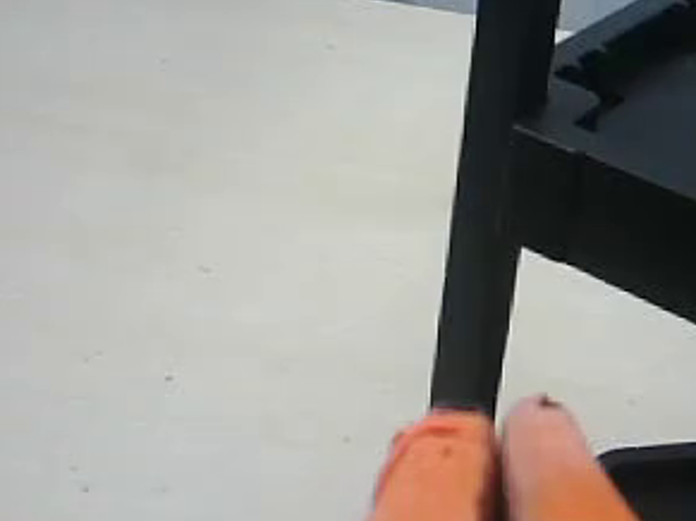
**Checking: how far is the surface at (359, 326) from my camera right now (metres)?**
0.444

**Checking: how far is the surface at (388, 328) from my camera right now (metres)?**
0.445

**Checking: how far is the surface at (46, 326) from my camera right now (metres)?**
0.437

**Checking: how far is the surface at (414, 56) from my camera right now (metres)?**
0.645

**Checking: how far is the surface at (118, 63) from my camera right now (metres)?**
0.611

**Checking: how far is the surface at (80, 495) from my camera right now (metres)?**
0.372

